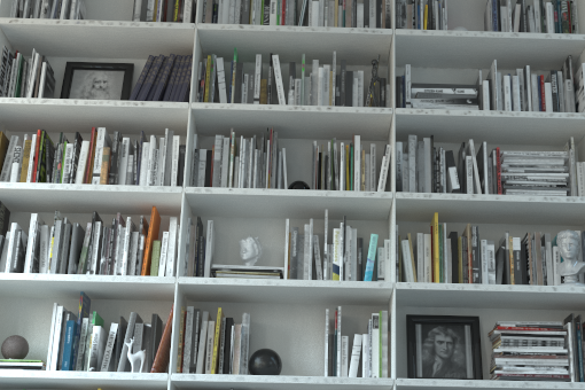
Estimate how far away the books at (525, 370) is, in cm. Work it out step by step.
Endpoints: (490, 371), (568, 372)
Physical span ≈ 31.1 cm
Span in pixels = sqrt((568 - 490)^2 + (372 - 371)^2) = 78 px
Focal length ≈ 1020 px
Distance from the camera = focal length * physical span / span in pixels = 1020 * 31.1 / 78 = 406.7 cm
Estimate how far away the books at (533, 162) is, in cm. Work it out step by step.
Endpoints: (502, 162), (564, 163)
Physical span ≈ 26.5 cm
Span in pixels = sqrt((564 - 502)^2 + (163 - 162)^2) = 62 px
Distance from the camera = focal length * physical span / span in pixels = 1020 * 26.5 / 62 = 436.0 cm
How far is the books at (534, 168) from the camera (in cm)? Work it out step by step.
Endpoints: (501, 168), (567, 170)
Physical span ≈ 27.9 cm
Span in pixels = sqrt((567 - 501)^2 + (170 - 168)^2) = 66 px
Distance from the camera = focal length * physical span / span in pixels = 1020 * 27.9 / 66 = 431.2 cm
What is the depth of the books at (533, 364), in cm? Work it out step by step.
Endpoints: (490, 364), (567, 365)
Physical span ≈ 30.7 cm
Span in pixels = sqrt((567 - 490)^2 + (365 - 364)^2) = 77 px
Distance from the camera = focal length * physical span / span in pixels = 1020 * 30.7 / 77 = 406.7 cm
